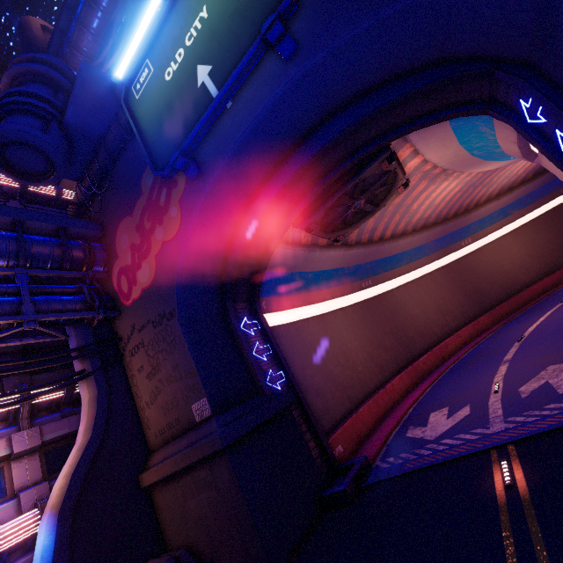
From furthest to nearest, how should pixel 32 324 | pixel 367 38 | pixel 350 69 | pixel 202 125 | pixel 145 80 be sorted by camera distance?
1. pixel 145 80
2. pixel 32 324
3. pixel 202 125
4. pixel 350 69
5. pixel 367 38

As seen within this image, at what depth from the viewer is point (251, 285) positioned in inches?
594

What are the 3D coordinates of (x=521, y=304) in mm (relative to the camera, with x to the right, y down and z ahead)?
(25440, 2474, 29875)

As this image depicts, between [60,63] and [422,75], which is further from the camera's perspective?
[60,63]

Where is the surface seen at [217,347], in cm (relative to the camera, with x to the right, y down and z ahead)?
(-269, 276, 1185)

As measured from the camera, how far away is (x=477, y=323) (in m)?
27.9

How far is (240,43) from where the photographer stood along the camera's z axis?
349 inches

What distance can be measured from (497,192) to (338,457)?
33743 millimetres

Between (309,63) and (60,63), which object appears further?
(60,63)

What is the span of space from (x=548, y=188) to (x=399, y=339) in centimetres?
2901

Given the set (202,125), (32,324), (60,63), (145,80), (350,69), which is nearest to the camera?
(350,69)

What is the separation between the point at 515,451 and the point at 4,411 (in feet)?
59.9

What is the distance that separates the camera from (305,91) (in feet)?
30.1

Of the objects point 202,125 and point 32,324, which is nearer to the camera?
point 202,125

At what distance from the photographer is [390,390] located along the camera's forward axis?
63.2ft

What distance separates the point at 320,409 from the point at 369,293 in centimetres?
1388

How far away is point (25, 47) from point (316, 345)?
156 ft

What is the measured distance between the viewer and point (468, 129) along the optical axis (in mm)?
12492

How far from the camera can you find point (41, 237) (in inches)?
488

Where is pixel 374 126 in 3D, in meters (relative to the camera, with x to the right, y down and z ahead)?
(3.61, -6.04, 10.95)

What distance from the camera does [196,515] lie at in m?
9.66

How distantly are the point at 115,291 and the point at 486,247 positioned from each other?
3798cm

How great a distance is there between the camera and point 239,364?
12172mm
